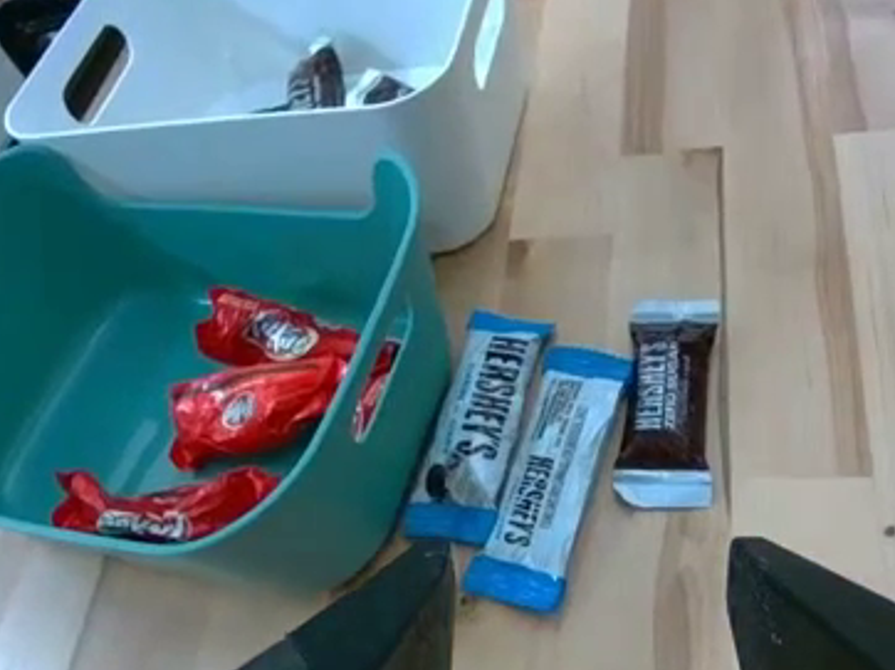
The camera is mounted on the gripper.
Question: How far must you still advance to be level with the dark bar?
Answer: 15.6 cm.

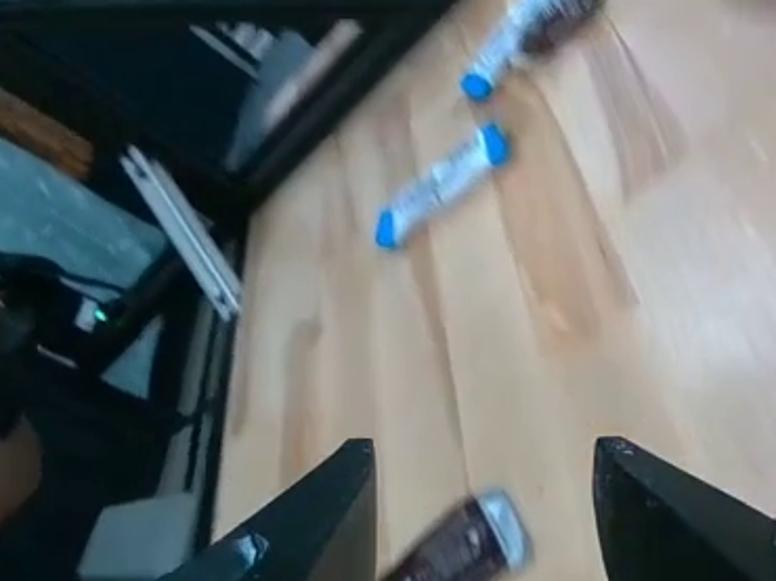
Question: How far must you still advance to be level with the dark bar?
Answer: 10.4 cm.

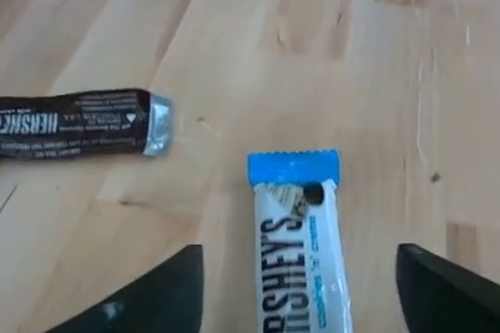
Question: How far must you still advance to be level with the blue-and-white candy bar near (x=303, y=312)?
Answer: 0.5 cm.

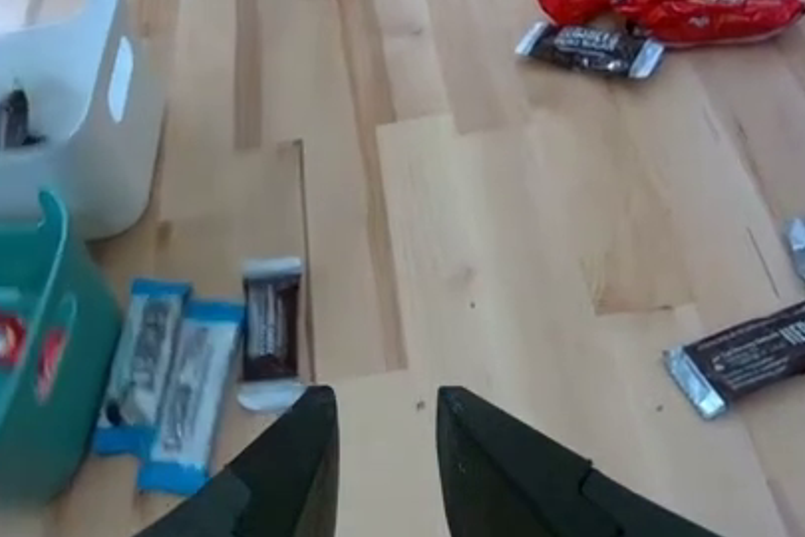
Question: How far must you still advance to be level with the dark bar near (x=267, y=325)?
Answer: 19.3 cm.

